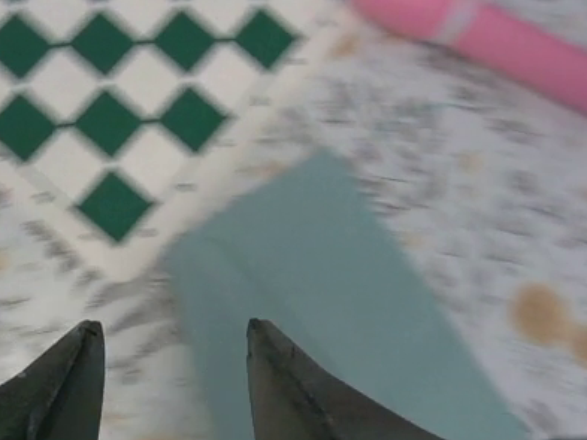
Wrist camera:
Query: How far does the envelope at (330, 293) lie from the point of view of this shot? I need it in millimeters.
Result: approximately 404 mm
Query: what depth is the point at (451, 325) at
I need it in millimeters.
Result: approximately 423 mm
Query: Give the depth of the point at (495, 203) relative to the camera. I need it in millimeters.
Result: approximately 449 mm
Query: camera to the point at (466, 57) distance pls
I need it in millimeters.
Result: approximately 452 mm
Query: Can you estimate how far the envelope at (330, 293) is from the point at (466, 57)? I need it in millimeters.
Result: approximately 181 mm
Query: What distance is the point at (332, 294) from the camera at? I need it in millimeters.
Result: approximately 404 mm
